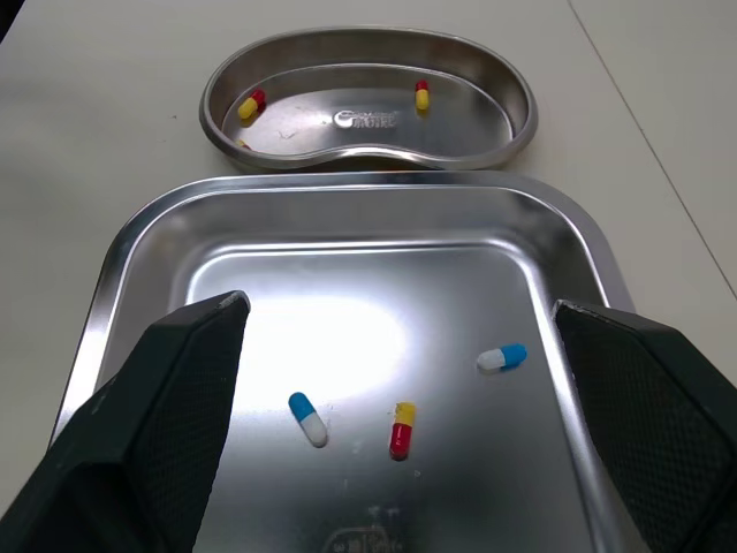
What's the range from the camera to the surface at <316, 68>, in inches? Number only. 11.1
Estimate depth: the surface at <420, 508>. (in inches) Number only. 6.5
Which lies at the greater depth: the surface at <238, 54> or the surface at <393, 158>? surface at <238, 54>
